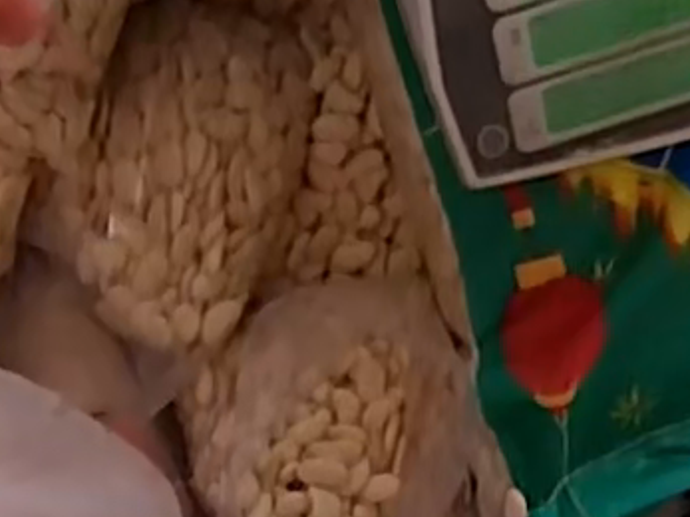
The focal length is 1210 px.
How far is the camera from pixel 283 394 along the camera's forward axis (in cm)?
59.3

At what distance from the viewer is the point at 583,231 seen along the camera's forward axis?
1.719ft

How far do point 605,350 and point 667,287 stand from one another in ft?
0.127

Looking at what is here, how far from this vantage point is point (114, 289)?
23.36 inches

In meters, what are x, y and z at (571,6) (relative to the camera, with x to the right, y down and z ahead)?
(0.084, -0.093, 0.454)

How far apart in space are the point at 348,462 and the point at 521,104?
21.3cm

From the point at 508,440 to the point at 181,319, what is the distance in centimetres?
17.0

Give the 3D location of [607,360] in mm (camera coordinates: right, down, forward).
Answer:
(117, 45, 530)

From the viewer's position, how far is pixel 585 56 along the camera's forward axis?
0.467 m

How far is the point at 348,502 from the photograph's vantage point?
60.1 cm

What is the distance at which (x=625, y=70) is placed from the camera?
475 mm

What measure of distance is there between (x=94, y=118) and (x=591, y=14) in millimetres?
236

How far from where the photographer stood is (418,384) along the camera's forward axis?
0.603 m

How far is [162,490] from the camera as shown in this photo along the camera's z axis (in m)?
0.581

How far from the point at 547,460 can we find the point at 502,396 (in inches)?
1.52

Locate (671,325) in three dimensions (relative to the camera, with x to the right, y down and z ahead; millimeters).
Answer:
(146, 29, 532)

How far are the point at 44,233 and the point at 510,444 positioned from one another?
24.3 cm

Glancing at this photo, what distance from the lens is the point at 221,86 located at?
58.9cm
